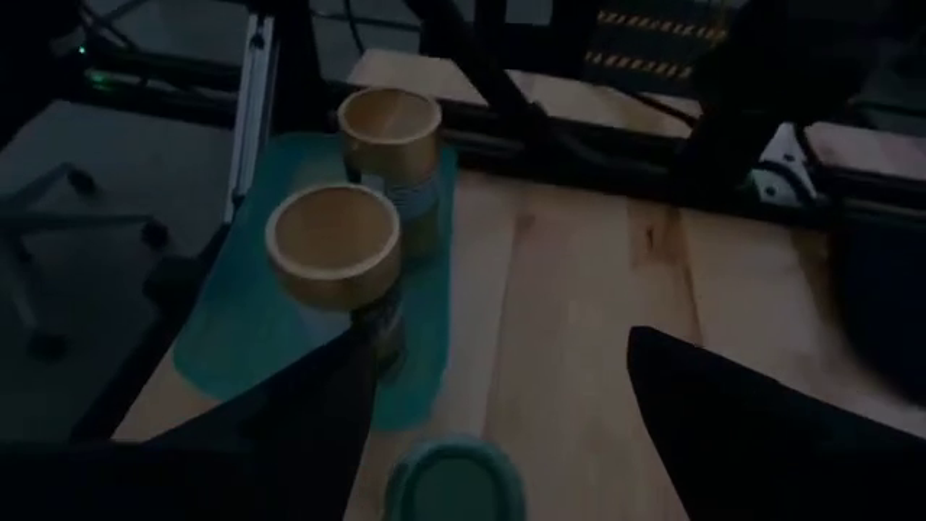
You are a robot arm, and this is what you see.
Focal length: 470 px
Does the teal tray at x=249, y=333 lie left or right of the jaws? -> Left
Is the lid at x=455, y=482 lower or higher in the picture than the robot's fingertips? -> Lower
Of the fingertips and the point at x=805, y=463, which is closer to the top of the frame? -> The fingertips
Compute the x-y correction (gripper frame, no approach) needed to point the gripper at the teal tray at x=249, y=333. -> 4.7 inches left, then 2.4 inches down
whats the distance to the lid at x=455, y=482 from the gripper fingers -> 2.6 inches
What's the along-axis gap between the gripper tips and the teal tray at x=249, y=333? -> 4.4 inches
